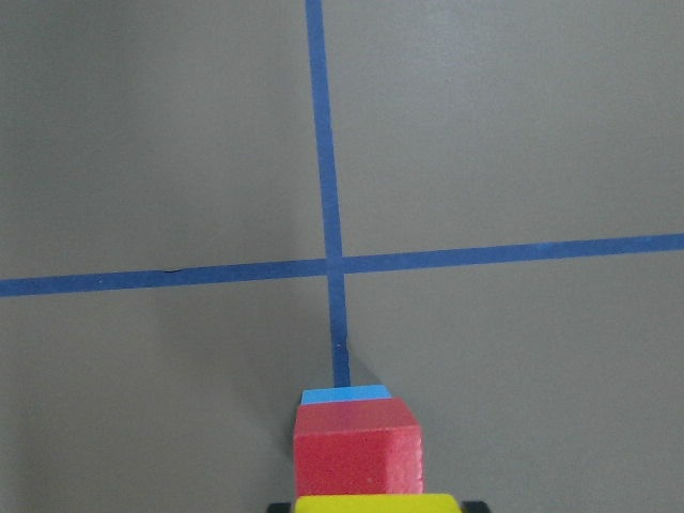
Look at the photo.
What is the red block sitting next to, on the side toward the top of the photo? A light blue block
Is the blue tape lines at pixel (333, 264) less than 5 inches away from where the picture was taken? no
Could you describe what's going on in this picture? The camera looks down on a plain grey surface marked with blue lines that form a cross. Near the bottom edge, blue, red and yellow block-like objects are bunched together, with small dark parts on either side of the yellow one. The rest of the surface is empty.
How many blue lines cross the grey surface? There are two blue lines.
